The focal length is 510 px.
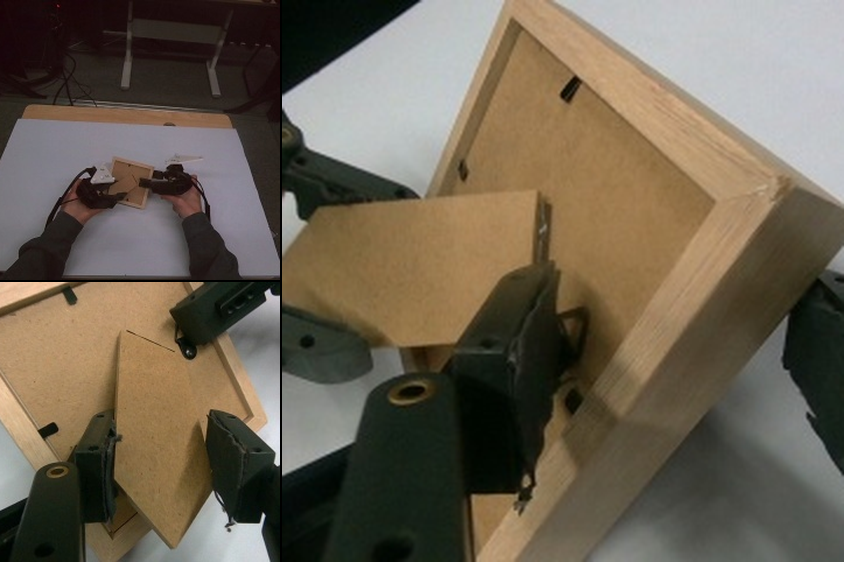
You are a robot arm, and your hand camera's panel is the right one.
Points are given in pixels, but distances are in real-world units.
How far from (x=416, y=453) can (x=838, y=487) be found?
0.358ft

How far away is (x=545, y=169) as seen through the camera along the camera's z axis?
0.13m

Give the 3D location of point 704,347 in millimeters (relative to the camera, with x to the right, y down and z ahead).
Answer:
(25, 12, 89)

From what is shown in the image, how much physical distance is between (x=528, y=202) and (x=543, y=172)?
0.042ft

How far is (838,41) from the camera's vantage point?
21.6 cm

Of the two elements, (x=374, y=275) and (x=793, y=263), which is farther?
(x=374, y=275)

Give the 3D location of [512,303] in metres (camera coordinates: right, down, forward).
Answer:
(-0.007, 0.003, 0.079)

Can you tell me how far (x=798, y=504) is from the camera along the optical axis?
120 millimetres

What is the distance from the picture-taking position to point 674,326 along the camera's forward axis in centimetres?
7.3

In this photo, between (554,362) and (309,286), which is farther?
(309,286)

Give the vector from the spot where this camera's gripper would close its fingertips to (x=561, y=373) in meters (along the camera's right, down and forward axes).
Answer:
(-0.022, 0.014, 0.002)

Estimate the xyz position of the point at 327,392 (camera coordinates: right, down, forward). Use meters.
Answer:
(-0.091, 0.044, 0.211)

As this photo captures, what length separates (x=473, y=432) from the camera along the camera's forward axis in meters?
0.07

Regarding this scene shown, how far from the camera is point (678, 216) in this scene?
3.74 inches

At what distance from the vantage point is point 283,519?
0.06m

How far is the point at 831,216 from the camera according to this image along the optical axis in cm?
8.1

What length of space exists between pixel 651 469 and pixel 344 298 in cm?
9.0

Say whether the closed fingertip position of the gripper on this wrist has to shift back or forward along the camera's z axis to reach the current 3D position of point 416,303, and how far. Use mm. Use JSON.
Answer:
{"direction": "forward", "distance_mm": 21}

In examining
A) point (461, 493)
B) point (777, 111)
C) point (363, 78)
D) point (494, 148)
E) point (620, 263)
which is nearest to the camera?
point (461, 493)

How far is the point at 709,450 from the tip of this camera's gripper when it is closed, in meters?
0.05

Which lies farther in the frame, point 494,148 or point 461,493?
point 494,148

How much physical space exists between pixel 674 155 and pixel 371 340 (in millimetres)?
89

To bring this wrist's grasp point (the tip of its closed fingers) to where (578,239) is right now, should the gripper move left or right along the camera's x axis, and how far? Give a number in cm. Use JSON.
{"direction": "left", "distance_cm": 1.8}

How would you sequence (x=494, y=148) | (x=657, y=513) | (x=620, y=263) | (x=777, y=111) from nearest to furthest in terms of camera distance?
(x=620, y=263) → (x=657, y=513) → (x=494, y=148) → (x=777, y=111)

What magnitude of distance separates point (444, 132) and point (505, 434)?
10.38 inches

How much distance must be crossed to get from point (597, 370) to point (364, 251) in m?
0.07

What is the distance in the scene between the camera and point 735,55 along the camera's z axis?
239 mm
